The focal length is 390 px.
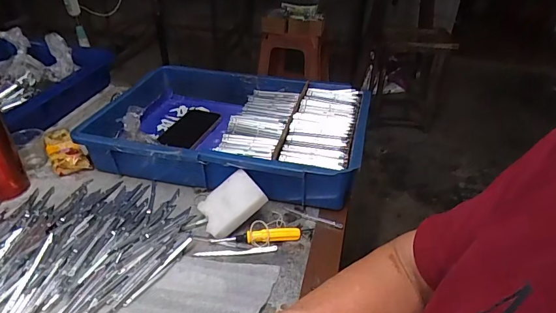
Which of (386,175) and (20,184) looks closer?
(20,184)

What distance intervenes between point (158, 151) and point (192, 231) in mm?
120

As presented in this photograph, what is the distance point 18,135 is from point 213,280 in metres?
0.411

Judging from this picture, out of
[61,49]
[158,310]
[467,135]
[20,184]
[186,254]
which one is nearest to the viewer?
[158,310]

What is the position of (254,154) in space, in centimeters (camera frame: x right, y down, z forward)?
(-3.5, -0.3, 58.3)

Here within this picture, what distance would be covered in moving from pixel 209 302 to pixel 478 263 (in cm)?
28.3

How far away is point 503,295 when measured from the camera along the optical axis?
22.1 centimetres

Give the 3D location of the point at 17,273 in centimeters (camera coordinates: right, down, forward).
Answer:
(-29.1, 13.1, 43.3)

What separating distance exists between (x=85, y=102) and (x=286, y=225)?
52.8 cm

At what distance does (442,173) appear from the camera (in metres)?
1.491

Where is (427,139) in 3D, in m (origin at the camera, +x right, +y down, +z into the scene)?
(0.655, -0.073, 1.689)

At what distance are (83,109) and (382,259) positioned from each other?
0.681 meters

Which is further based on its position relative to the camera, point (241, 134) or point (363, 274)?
point (241, 134)

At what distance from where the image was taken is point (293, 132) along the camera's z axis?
58.6 cm

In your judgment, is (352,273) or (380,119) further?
(380,119)

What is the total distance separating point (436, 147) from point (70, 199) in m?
1.454

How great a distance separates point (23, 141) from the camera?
0.617 m

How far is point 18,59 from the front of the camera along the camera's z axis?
81.0 centimetres

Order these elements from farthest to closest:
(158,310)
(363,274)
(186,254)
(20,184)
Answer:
1. (20,184)
2. (186,254)
3. (158,310)
4. (363,274)

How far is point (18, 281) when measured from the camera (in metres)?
0.426

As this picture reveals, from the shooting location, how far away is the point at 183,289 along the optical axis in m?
0.441

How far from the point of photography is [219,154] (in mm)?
526

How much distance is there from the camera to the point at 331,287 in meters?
0.339
